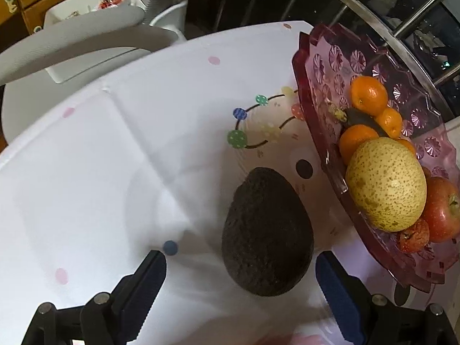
So to get the pink faceted fruit plate @ [332, 56] to the yellow fruit @ [384, 176], are we moving it closer to the camera or farther from the camera?
(a) farther
(b) closer
Answer: (b) closer
In which horizontal direction must the yellow fruit @ [384, 176] be translated to be centred in the frame?
(a) left
(b) right
Answer: (a) left
If the yellow fruit @ [384, 176] were picked up and set down at the dark rough avocado, which way would it have moved across the image: left or right?
(a) left
(b) right
Answer: (a) left
For moving the pink faceted fruit plate @ [332, 56] to the dark rough avocado, state the direction in the image: up or down.
(a) up
(b) down
Answer: (b) down
